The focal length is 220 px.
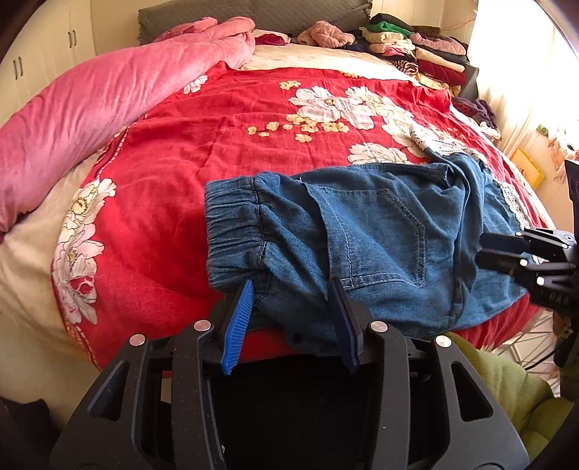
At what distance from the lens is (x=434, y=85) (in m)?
1.24

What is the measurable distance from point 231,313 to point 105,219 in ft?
0.66

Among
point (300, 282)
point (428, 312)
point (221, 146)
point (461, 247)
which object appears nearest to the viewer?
point (300, 282)

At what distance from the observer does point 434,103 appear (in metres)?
0.49

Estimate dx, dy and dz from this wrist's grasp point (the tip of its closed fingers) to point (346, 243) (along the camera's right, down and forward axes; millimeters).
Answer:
(37, -27, 10)

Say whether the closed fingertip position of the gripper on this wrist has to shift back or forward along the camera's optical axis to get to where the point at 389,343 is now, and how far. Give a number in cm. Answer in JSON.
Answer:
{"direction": "back", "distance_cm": 6.7}

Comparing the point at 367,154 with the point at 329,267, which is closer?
the point at 329,267

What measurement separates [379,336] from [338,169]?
16.9 centimetres

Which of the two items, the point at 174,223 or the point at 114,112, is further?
the point at 114,112

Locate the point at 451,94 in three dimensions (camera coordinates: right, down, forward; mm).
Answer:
(1387, -1163, 1247)

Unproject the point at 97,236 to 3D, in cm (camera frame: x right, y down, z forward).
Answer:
(-19.2, 0.5, 16.3)

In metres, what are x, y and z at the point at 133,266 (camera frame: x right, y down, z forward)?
(-0.136, 0.032, 0.159)

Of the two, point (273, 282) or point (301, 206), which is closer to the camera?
point (273, 282)

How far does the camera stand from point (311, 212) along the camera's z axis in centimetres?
14.7

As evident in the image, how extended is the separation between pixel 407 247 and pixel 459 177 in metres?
0.15

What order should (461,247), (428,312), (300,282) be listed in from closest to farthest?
(300,282), (428,312), (461,247)

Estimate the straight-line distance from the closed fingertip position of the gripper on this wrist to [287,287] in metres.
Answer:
0.01

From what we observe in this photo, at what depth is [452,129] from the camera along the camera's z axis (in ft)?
1.34

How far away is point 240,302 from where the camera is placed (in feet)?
0.31

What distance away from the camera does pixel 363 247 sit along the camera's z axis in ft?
0.47

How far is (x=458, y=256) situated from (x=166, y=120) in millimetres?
448

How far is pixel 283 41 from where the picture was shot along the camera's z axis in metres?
1.22

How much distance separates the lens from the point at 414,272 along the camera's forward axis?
0.545ft

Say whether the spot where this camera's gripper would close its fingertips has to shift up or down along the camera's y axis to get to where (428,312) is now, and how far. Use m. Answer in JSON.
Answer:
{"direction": "down", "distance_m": 0.028}

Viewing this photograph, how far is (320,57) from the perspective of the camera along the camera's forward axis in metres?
0.87

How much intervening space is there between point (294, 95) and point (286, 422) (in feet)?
1.50

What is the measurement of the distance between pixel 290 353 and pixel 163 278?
0.12 metres
